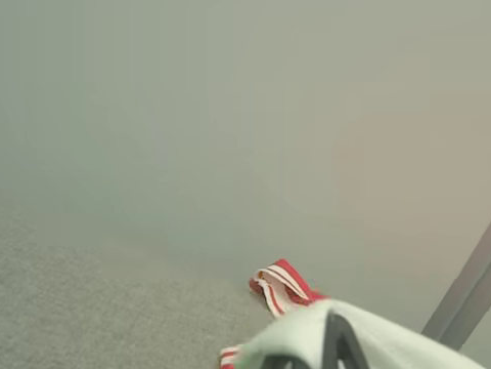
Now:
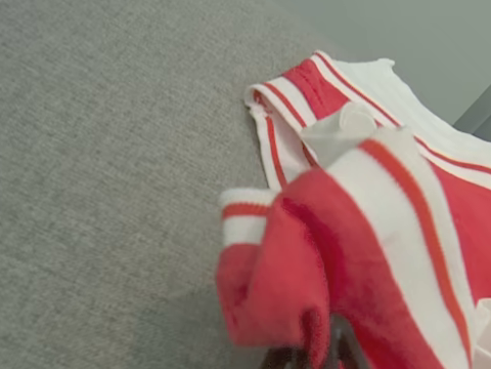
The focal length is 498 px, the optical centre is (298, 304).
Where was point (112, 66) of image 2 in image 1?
out of view
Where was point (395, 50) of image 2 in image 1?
[355, 267]
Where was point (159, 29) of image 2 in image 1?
out of view
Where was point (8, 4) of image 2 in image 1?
out of view
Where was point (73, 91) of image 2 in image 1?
out of view
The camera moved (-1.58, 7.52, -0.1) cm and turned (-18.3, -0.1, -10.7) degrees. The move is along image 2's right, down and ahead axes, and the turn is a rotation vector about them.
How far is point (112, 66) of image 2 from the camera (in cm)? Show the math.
Same point in image 1: out of view, so can't triangulate
Depth by eye ≈ 16.9 cm
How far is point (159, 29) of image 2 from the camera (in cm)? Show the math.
Same point in image 1: out of view, so can't triangulate
Depth by eye ≈ 19.8 cm
